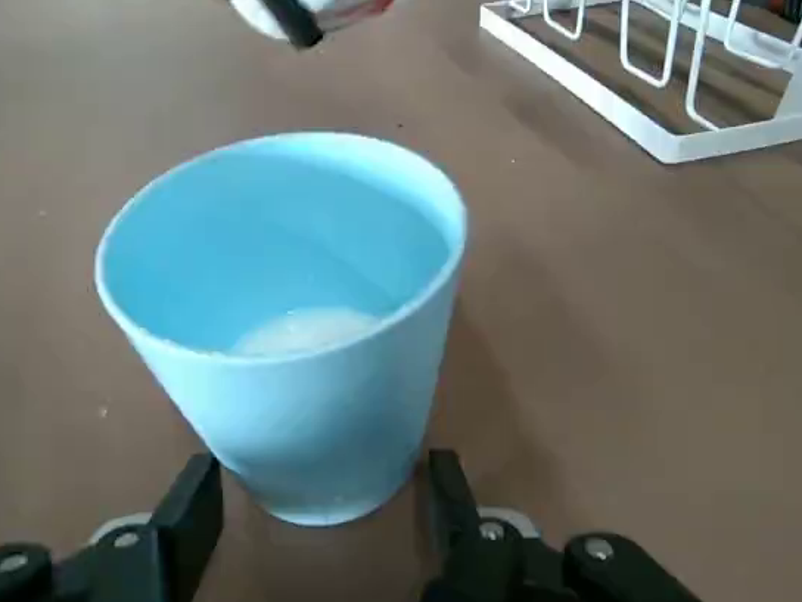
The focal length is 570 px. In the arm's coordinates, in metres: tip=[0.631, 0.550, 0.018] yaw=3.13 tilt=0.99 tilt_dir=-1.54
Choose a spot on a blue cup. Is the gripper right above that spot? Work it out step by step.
Blue cup: pixel (314, 356)
Going straight down, the gripper lands at: (333, 490)
Offset right in the picture ≈ 0.006 m, after correcting for the viewing angle (in raw pixels, the point is left of the landing spot)
Offset up in the picture ≈ -0.023 m, after correcting for the viewing angle (in raw pixels, the point is above the landing spot)
Picture right, in the arm's axes = (cos(yaw), sin(yaw)) = (cos(3.13), sin(3.13)) = (-1.000, 0.012)
Picture up, in the arm's axes = (-sin(yaw), cos(yaw)) = (-0.012, -1.000)
Move = offset right × picture right + offset up × picture up = 0.006 × (-1.000, 0.012) + (-0.023) × (-0.012, -1.000) = (-0.006, 0.023) m
Goal = tip + move = (0.631, 0.550) + (-0.006, 0.023) = (0.625, 0.573) m
Length of the move = √((-0.006)² + 0.023²) = 0.024 m
Lined up (within 0.02 m)? 0.024 ≥ 0.02, so no
